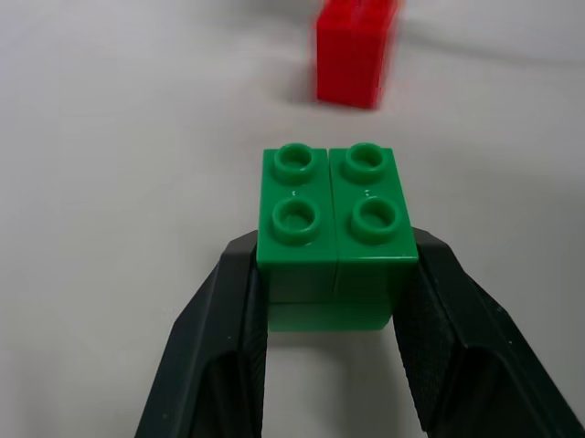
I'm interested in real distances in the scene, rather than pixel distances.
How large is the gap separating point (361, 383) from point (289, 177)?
2.32 inches

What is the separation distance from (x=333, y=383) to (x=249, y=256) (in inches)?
1.82

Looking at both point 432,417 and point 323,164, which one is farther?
point 323,164

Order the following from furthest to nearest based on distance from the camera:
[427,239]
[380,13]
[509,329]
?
[380,13] > [427,239] > [509,329]

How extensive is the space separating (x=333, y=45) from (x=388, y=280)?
0.114 meters

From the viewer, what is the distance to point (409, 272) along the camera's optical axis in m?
0.075

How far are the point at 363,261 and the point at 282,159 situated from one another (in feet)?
0.107

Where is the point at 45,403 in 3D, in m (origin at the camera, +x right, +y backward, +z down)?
(-0.073, -0.105, 0.055)

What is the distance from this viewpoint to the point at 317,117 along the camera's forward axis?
172 millimetres

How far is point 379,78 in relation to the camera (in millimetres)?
157

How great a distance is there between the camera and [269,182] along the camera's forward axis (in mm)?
85

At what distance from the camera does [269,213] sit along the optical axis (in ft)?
0.260

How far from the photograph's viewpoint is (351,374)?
98mm

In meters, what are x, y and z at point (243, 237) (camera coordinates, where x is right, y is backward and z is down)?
(-0.012, -0.089, 0.004)

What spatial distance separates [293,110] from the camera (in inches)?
6.92

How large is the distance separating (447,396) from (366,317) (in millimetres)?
32

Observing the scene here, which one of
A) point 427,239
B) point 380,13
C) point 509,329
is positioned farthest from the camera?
point 380,13

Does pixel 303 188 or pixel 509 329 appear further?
pixel 303 188

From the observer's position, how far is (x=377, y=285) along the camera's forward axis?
3.10 inches

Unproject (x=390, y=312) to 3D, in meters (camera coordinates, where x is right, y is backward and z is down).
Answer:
(0.025, -0.091, 0.023)

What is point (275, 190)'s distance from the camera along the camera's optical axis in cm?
8.4

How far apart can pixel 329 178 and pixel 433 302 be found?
0.037 meters

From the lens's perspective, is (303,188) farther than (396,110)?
No
